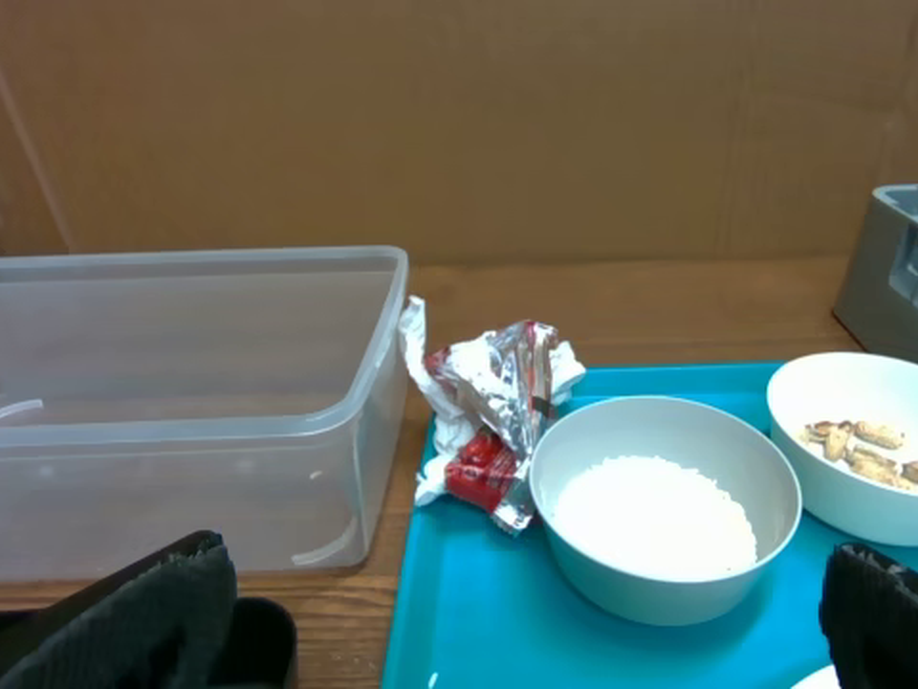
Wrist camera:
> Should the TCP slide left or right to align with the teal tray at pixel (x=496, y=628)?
Left.
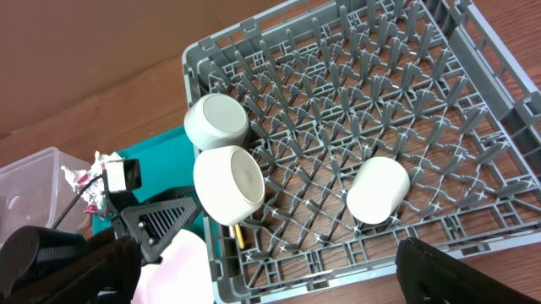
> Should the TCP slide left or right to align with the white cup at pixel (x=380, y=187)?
Right.
